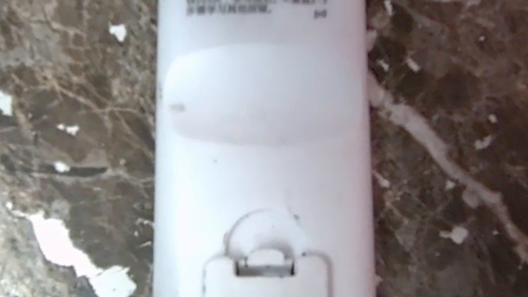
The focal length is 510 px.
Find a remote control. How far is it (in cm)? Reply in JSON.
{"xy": [264, 163], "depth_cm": 10.8}
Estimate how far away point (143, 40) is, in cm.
13.3
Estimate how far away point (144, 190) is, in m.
0.127
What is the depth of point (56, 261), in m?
0.125
